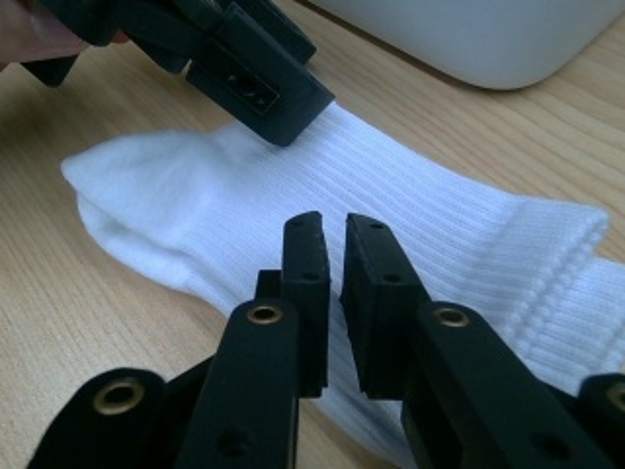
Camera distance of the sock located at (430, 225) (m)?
0.122 meters

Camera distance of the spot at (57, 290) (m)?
0.138 meters

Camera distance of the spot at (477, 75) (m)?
0.169 meters

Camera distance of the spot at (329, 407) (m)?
0.096 meters

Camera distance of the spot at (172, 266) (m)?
0.125 meters

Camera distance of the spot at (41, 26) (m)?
0.116 meters

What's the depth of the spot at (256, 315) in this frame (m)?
0.070 meters

